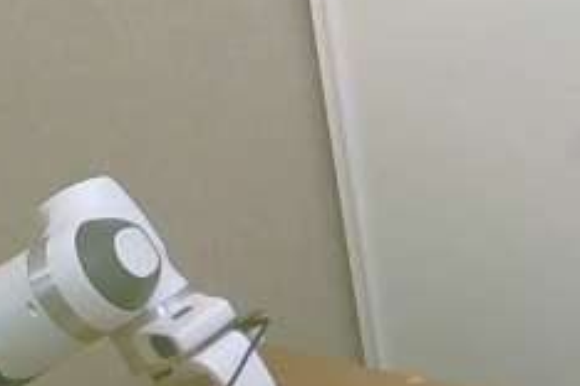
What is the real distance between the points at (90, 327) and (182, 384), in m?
0.15
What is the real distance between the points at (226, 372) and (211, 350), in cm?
2.4
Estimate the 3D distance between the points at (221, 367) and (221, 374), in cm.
0.6
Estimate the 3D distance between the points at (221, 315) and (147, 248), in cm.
8.7
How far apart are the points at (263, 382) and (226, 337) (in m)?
0.05
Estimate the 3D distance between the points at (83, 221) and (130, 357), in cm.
14.7
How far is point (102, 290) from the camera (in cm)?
77.4
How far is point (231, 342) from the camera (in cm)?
85.5
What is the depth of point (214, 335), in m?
0.85
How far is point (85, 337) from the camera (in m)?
0.80
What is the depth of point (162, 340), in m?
0.85
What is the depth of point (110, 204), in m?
0.86
